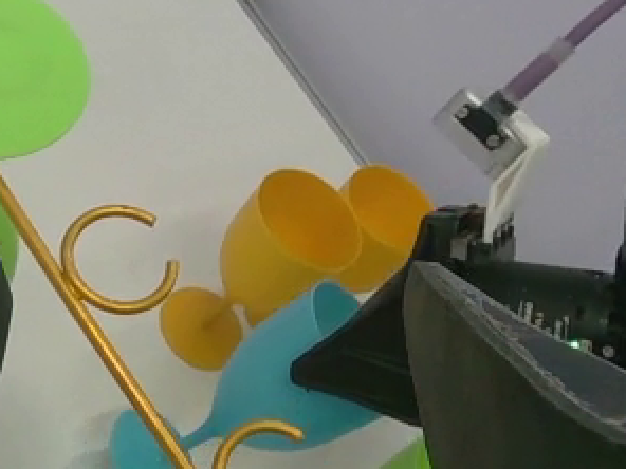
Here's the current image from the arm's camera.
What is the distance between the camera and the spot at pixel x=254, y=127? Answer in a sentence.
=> It's about 854 millimeters away.
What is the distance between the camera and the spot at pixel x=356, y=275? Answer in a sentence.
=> It's about 623 millimeters away.
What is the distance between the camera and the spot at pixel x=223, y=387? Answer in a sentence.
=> It's about 495 millimeters away.
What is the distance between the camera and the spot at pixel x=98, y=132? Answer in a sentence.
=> It's about 729 millimeters away.
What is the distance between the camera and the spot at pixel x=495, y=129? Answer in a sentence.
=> It's about 374 millimeters away.
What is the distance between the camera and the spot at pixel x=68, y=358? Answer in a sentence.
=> It's about 591 millimeters away.
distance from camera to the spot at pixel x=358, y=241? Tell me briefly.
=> Around 580 millimeters.
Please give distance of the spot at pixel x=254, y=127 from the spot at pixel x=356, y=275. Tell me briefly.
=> About 286 millimeters apart.
